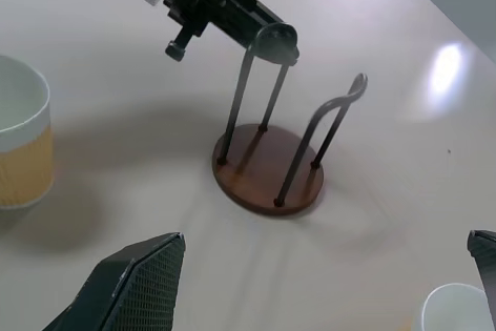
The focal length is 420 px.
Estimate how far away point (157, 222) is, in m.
0.327
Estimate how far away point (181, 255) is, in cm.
10.1
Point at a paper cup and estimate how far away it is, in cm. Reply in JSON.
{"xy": [4, 138], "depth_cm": 23.9}
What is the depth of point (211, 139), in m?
0.394
